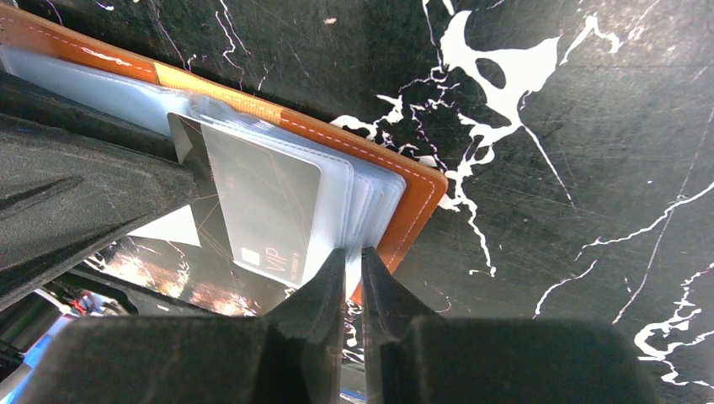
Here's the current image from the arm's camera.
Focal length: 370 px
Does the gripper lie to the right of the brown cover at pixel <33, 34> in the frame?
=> Yes.
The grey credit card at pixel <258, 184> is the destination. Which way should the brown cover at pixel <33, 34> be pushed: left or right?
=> right
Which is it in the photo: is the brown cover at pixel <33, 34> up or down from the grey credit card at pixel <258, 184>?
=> up
